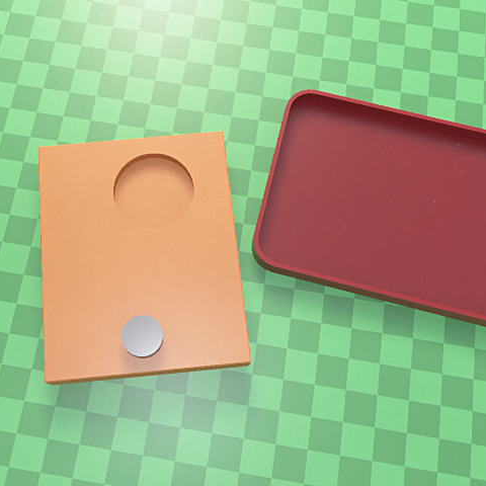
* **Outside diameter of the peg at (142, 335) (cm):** 2
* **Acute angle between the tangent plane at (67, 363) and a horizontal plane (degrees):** 0
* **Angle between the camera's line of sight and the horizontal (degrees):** 72
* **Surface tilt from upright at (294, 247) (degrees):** 90
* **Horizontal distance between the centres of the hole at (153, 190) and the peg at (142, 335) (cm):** 7
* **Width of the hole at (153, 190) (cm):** 4
